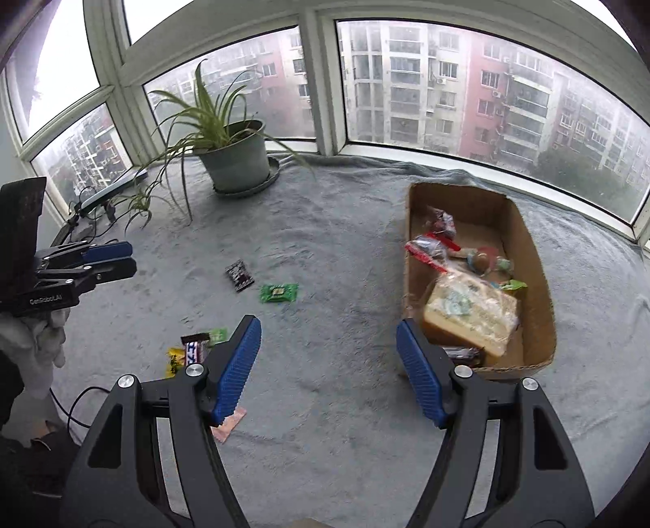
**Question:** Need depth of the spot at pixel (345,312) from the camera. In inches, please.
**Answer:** It's roughly 11.4 inches from the lens.

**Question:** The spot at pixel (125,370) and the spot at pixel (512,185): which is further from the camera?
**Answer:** The more distant is the spot at pixel (512,185).

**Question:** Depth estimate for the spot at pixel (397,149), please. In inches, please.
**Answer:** That's 19.6 inches.

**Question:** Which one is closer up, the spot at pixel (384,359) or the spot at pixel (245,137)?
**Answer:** That would be the spot at pixel (384,359).

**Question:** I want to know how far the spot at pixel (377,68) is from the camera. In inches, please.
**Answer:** It's roughly 14.8 inches from the lens.

